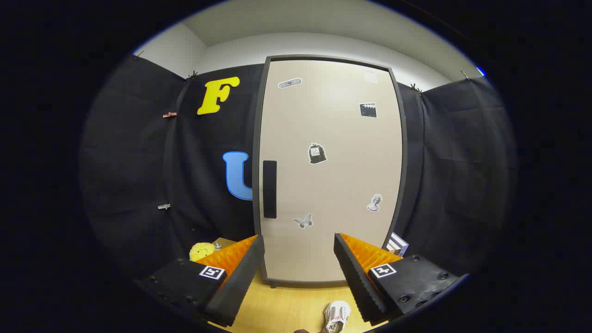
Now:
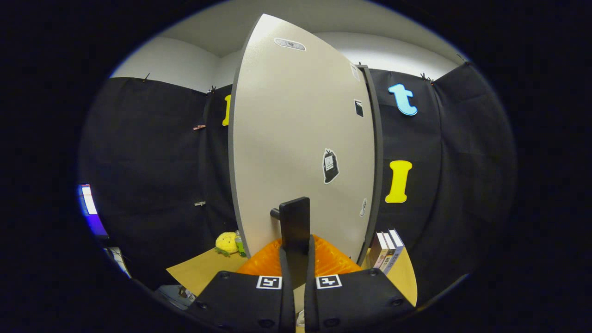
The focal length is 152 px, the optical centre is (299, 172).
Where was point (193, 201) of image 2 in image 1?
[157, 203]
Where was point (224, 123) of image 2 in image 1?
[199, 112]
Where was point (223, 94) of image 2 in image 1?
[202, 80]
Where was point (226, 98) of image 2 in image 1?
[207, 85]
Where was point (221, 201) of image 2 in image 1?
[187, 201]
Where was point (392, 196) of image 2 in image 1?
hidden
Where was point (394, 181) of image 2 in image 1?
hidden
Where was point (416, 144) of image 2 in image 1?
hidden
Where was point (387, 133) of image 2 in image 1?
hidden
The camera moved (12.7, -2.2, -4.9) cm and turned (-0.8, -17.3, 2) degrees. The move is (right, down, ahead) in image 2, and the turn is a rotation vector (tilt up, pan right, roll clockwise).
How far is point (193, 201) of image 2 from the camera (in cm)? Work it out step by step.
In image 1: (157, 203)
Lens distortion: too large to triangulate
Estimated depth: about 87.6 cm
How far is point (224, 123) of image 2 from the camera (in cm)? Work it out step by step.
In image 1: (199, 112)
Lens distortion: too large to triangulate
Estimated depth: about 93.9 cm
